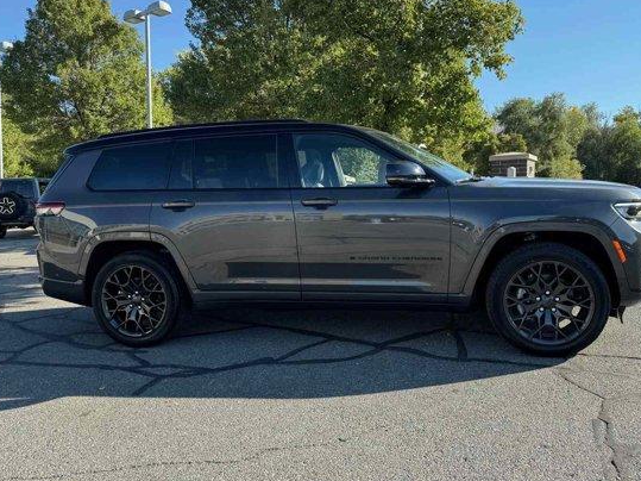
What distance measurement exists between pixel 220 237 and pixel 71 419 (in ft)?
5.75

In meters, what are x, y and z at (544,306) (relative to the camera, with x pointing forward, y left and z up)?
(4.27, -1.71, -0.50)

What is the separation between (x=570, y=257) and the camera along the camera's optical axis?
415cm

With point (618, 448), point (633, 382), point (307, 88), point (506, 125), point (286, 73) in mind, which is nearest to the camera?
point (618, 448)

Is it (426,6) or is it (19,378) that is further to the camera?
(426,6)

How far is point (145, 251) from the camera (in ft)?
16.6

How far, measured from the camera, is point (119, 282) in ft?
16.6

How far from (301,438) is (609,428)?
1.74m

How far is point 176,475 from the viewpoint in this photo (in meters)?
2.92

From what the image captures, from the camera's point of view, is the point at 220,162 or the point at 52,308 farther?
the point at 52,308

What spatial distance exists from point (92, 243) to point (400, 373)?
9.51ft

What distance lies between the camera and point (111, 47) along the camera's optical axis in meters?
22.3

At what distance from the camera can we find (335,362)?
174 inches

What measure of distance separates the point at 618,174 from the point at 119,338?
54273 millimetres

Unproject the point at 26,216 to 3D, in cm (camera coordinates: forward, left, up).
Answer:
(1644, 834, 70)

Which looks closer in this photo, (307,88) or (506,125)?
(307,88)

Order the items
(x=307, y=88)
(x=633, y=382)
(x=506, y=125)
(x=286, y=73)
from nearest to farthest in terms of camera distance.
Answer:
(x=633, y=382), (x=307, y=88), (x=286, y=73), (x=506, y=125)

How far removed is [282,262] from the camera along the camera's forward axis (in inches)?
184

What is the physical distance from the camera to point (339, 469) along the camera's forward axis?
289 centimetres

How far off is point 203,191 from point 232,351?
1.38 meters

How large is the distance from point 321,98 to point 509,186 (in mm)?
7549

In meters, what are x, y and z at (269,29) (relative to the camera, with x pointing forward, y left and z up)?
(19.82, 1.79, 7.43)

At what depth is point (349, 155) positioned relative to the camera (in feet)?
15.6
